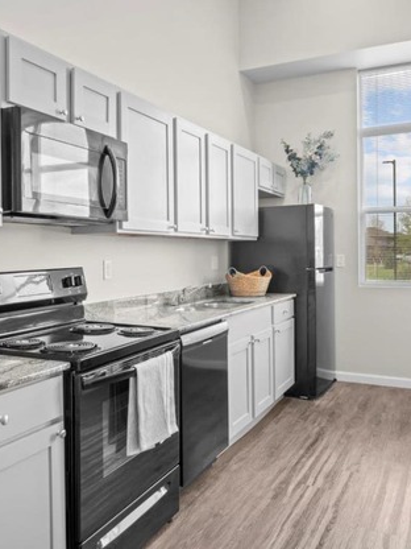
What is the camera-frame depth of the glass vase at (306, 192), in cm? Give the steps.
Edges: (304, 178), (305, 204)
Actual size across the view ≈ 24.5 cm
Apparent size = √((305 − 304)² + (204 − 178)²) = 26 px
Focal length ≈ 520 px
Distance = focal length × actual size / apparent size = 520 × 24.5 / 26 = 490.0 cm
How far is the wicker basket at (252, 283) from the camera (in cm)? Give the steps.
Edges: (225, 277), (272, 276)
Actual size across the view ≈ 38.0 cm
Apparent size = √((272 − 225)² + (277 − 276)²) = 47 px
Distance = focal length × actual size / apparent size = 520 × 38.0 / 47 = 420.4 cm
